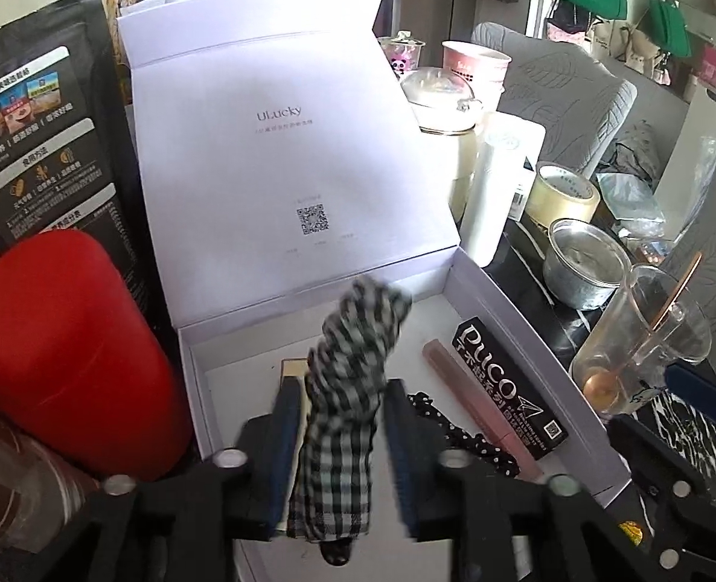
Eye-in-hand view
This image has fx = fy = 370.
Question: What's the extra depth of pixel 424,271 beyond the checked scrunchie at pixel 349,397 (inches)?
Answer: Around 7.4 inches deeper.

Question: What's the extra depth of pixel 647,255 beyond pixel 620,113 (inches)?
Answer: Around 33.5 inches deeper.

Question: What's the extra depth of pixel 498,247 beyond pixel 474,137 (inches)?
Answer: Around 3.0 inches deeper.

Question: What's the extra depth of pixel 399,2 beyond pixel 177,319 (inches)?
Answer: Around 96.0 inches deeper.

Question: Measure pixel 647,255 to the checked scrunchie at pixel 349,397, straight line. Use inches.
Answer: That's roughly 68.2 inches.

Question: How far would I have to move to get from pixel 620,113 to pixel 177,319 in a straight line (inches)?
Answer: roughly 24.3 inches

